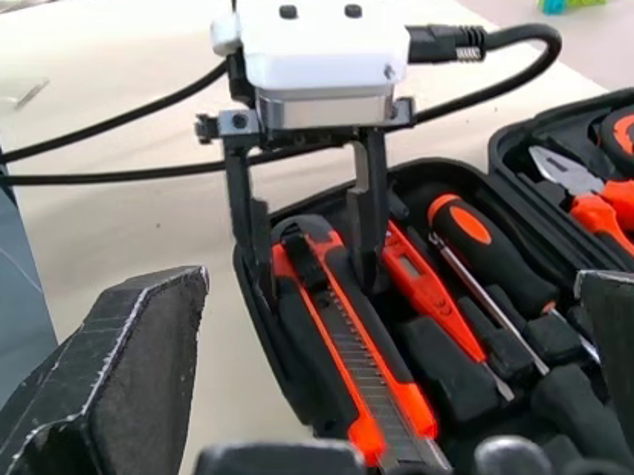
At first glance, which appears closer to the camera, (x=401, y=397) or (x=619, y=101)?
(x=401, y=397)

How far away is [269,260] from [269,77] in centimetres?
9.6

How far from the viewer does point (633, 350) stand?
82 mm

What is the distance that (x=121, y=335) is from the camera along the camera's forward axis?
0.227 ft

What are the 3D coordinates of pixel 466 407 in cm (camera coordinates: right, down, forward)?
(5.7, 6.4, 22.6)

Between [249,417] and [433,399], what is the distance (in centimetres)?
7.7

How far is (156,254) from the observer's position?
0.326 m

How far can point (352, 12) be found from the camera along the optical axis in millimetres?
190

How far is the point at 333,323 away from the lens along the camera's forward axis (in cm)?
23.8

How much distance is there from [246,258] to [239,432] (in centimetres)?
7.2

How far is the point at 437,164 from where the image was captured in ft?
1.046

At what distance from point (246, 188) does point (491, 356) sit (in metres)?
0.116

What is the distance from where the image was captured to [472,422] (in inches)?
8.84

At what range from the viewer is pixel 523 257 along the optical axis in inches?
10.91

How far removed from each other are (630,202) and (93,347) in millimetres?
281

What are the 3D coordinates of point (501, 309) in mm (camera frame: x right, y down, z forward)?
(80, 31, 258)

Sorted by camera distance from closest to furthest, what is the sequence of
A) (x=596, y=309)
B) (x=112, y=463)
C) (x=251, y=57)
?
(x=112, y=463), (x=596, y=309), (x=251, y=57)

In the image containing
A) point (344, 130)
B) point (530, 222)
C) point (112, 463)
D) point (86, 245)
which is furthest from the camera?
point (86, 245)

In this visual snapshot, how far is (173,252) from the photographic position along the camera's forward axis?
32.7 cm

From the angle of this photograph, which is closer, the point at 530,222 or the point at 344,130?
the point at 344,130

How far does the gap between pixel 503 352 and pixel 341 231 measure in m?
0.096

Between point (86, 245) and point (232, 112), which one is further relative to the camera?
point (86, 245)

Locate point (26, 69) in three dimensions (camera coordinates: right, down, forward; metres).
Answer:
(-0.225, -0.130, 0.497)
